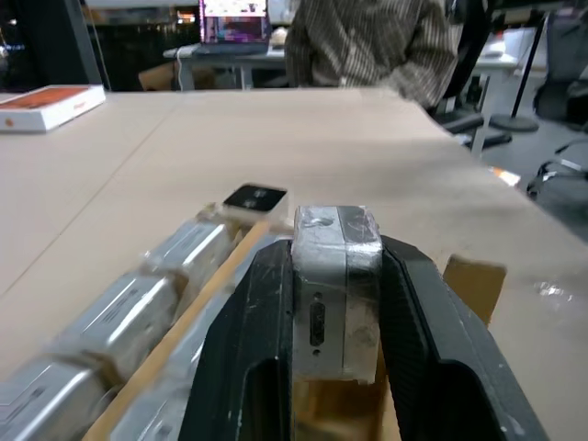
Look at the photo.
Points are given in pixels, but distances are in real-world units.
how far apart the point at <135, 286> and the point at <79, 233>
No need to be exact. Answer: 15 centimetres
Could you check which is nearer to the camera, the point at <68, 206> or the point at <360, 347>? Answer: The point at <360, 347>
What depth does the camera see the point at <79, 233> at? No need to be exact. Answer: 27 centimetres
